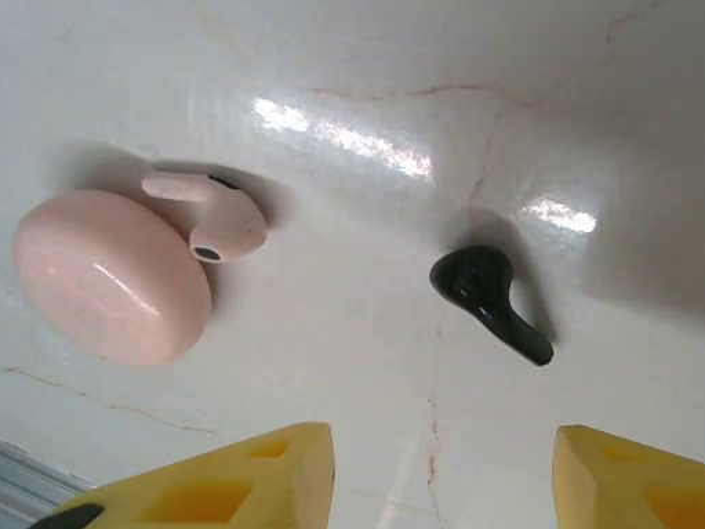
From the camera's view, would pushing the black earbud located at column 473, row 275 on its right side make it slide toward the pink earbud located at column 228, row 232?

Yes.

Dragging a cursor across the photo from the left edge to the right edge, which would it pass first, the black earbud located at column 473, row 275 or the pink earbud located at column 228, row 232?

The pink earbud.

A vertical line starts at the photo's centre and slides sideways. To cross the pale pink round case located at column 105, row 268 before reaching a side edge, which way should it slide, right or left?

Left.

